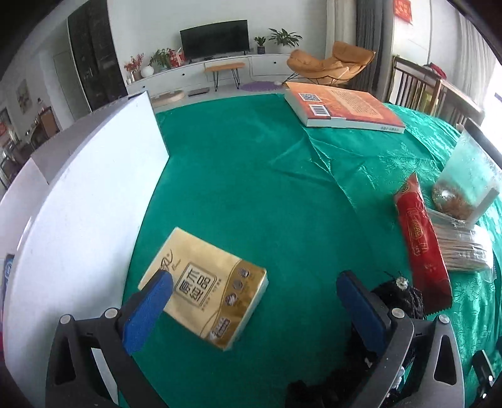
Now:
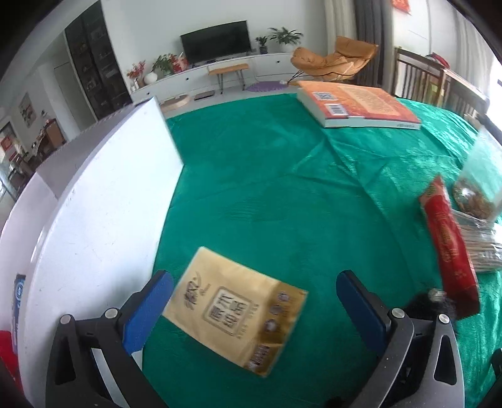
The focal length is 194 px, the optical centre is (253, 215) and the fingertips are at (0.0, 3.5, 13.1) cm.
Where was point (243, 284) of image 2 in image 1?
[209, 260]
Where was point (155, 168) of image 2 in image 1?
[141, 158]
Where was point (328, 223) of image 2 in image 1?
[296, 213]
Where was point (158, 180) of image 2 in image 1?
[143, 169]
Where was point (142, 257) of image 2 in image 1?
[124, 239]
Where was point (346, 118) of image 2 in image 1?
[328, 118]
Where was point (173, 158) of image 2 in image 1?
[160, 148]
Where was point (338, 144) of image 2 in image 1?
[317, 142]
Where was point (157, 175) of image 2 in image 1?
[142, 164]
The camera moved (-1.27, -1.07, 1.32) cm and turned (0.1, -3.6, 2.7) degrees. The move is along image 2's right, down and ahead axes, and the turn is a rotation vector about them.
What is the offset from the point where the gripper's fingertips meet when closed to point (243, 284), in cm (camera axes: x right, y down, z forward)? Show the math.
Match in image 1: (209, 260)
Lens distortion: small
Corrected for the turn = (209, 260) rotated by (-0.1, 3.6, -2.7) degrees = (224, 262)
Parallax in y = 262 − 284 = -22 px
Pixels from centre = 262 − 215 = 47 px
Depth = (focal length × move down − pixels from centre × move ahead) ÷ parallax = (194 × (-1.07) − 47 × 1.32) ÷ (-22) = (-207.58 − 62.04) ÷ (-22) = -269.62 ÷ (-22) = 12.3 cm
Right of the camera ≈ -0.6 cm
Down from the camera ≈ 4.6 cm
Offset = (right, down, depth) − fingertips = (-0.6, 4.6, 12.3) − (0.0, 3.5, 13.1) = (-0.6, 1.1, -0.8) cm
Between the fingers? yes
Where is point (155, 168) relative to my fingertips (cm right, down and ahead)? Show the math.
Match in image 1: (141, 158)
Lens distortion: too large to triangulate
Depth ≈ 16.6 cm
Right of the camera ≈ -9.5 cm
Down from the camera ≈ -4.5 cm
Offset = (right, down, depth) − fingertips = (-9.5, -4.5, 16.6) − (0.0, 3.5, 13.1) = (-9.5, -8.0, 3.5) cm
Between the fingers? no
